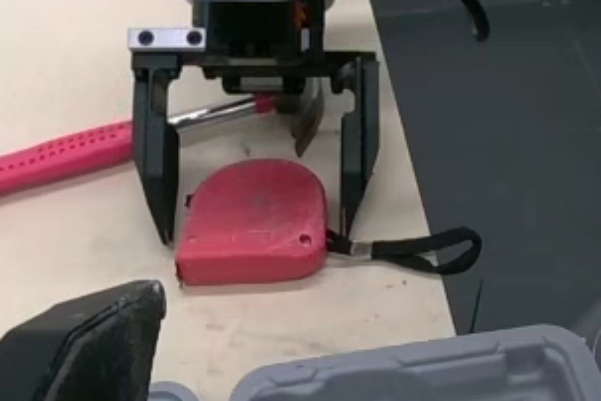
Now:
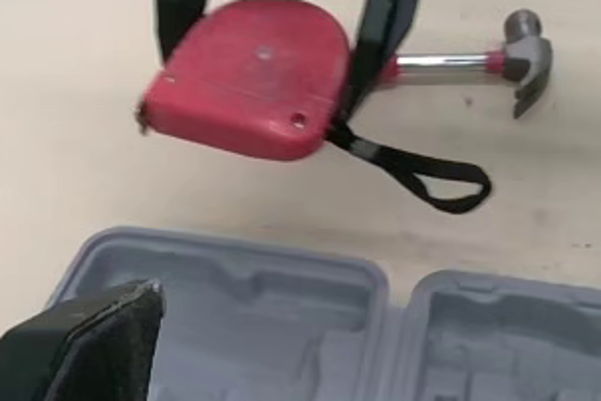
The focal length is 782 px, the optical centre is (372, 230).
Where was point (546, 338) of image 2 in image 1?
out of view
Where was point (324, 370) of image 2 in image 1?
out of view
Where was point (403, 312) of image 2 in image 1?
out of view
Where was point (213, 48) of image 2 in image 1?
moved
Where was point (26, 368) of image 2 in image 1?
on the gripper
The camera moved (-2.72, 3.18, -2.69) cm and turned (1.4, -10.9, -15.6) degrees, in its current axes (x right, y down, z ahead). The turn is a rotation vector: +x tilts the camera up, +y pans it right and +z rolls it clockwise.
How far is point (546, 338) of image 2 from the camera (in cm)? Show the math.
Same point in image 1: out of view, so can't triangulate
Depth by eye ≈ 27.7 cm
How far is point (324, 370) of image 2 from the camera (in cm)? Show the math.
Same point in image 1: out of view, so can't triangulate
Depth by eye ≈ 26.4 cm
